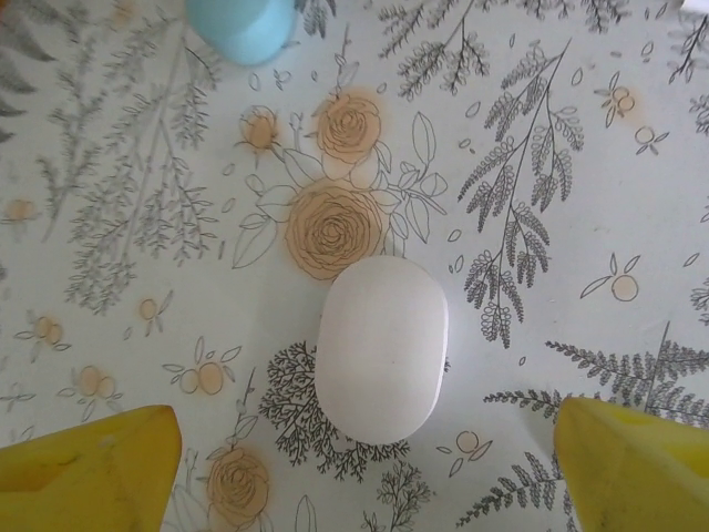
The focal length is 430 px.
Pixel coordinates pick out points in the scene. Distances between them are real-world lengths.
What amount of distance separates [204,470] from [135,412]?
0.104m

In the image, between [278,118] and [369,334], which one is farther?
[278,118]

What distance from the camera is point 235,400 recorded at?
171 millimetres

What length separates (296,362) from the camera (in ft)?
0.547

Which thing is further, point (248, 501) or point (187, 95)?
point (187, 95)

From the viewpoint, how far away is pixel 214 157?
0.186 meters

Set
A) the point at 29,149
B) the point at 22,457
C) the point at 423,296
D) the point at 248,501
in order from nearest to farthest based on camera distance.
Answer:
the point at 22,457
the point at 423,296
the point at 248,501
the point at 29,149

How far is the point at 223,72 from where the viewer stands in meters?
0.190

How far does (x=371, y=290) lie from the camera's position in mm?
136

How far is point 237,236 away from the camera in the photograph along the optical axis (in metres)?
0.179

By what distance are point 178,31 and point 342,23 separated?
0.080 m

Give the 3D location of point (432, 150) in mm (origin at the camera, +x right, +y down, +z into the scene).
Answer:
(28, -44, 162)

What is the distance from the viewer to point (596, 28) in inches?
5.99

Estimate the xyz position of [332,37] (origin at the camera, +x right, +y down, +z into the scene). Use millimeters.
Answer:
(-11, -95, 178)

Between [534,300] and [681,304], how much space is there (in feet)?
0.146

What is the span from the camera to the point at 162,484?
0.086 meters

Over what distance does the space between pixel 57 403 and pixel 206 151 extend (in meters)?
0.132

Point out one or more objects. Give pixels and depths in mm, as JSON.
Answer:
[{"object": "white charging case", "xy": [382, 350], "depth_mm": 133}]
